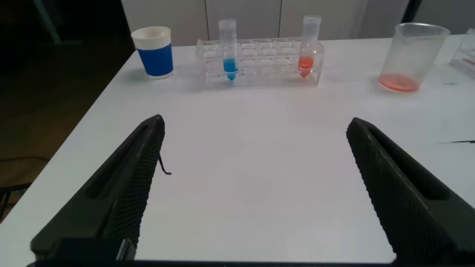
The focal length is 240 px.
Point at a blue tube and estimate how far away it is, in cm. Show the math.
Location: (228, 51)
Endpoints: (226, 18), (230, 80)
Size in pixels = √((230 - 226)² + (80 - 18)²) = 62 px
Real size ≈ 11.0 cm
Distance = focal length × real size / size in pixels = 240 × 11.0 / 62 = 42.6 cm
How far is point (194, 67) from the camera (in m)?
0.55
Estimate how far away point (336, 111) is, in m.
0.41
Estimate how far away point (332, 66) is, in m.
0.53
